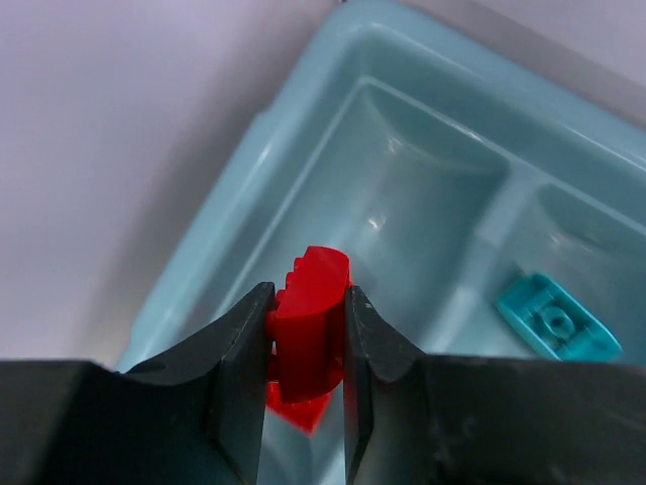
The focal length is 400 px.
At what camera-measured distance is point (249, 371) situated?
0.339 ft

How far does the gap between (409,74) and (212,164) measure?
12.8 cm

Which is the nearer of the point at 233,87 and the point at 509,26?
the point at 509,26

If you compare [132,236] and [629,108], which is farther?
[132,236]

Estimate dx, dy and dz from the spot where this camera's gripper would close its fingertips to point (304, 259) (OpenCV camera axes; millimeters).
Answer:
(0, -13, 3)

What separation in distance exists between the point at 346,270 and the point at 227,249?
85mm

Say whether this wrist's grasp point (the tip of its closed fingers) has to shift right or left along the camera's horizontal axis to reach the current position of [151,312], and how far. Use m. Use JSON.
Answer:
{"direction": "left", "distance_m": 0.080}

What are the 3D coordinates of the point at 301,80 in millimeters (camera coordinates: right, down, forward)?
(-9, -85, 198)

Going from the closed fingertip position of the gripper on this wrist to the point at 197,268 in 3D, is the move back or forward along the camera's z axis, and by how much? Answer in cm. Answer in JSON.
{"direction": "forward", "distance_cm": 5.1}

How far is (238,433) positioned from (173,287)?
0.124 meters

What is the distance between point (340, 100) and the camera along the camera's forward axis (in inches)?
9.16

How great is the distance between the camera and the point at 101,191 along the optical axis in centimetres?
25.0

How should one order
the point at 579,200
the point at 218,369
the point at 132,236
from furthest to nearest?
the point at 132,236
the point at 579,200
the point at 218,369

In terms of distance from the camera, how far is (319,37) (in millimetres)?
200

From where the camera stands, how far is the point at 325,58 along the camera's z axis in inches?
7.82

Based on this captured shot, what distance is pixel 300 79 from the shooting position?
198mm

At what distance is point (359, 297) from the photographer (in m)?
0.127

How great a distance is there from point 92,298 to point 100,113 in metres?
0.119

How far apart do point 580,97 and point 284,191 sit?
6.37 inches

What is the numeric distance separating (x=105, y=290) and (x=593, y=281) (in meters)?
0.319

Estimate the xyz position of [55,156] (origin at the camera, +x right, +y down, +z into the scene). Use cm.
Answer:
(-17.1, -6.0, 25.3)

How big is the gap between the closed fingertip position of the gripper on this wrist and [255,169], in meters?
0.080

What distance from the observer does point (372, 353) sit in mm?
84

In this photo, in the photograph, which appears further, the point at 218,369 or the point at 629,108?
the point at 629,108

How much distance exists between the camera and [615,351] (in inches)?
8.52

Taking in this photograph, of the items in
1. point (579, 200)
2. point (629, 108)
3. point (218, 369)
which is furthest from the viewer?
point (579, 200)

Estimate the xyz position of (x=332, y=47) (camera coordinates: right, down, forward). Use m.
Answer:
(0.007, -0.102, 0.199)
